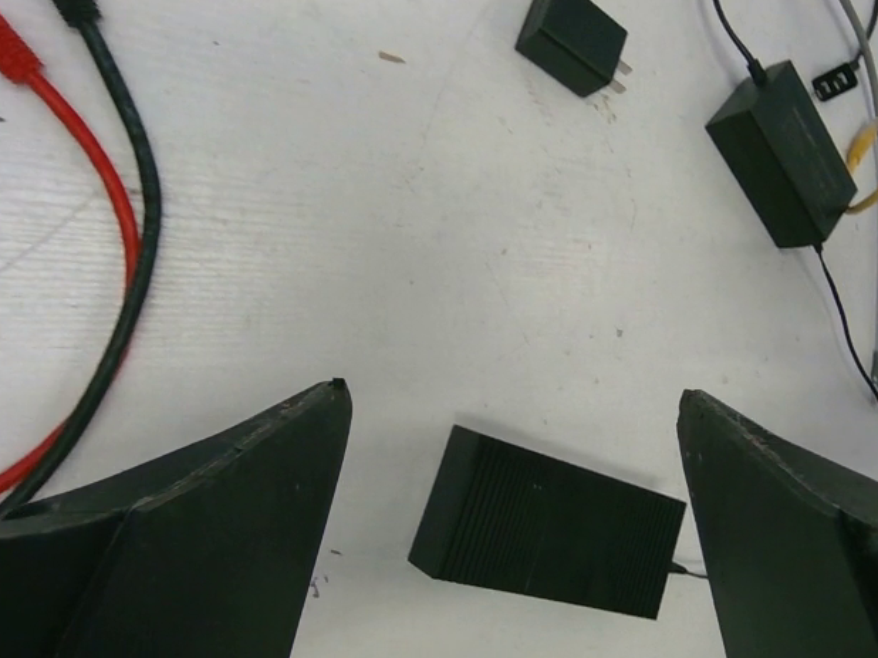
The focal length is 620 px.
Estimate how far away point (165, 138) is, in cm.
23.4
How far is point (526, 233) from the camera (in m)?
0.32
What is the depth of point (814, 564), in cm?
7.6
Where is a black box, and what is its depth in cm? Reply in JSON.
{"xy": [542, 530], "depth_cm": 29.2}
